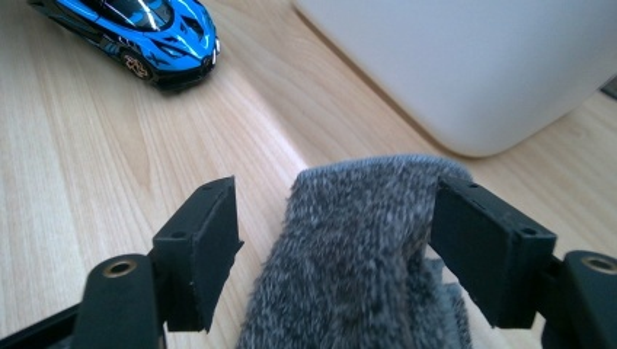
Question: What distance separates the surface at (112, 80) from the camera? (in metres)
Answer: 0.23m

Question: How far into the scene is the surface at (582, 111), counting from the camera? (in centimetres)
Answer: 27cm

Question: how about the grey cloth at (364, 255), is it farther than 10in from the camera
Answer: No

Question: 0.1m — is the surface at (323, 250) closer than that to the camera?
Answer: No

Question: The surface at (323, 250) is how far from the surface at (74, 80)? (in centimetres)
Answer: 21cm

